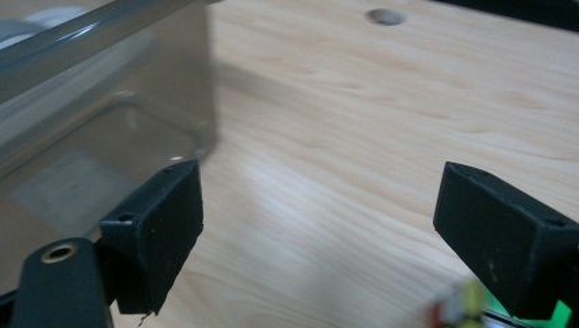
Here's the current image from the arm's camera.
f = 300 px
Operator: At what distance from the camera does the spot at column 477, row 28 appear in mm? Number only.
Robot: 379
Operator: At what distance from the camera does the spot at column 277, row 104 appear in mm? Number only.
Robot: 272
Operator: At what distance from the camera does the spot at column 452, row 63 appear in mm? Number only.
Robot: 324
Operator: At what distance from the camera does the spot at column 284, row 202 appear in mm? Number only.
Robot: 206
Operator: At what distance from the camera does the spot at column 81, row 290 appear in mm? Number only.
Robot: 48
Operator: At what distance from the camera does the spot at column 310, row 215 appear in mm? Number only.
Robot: 200
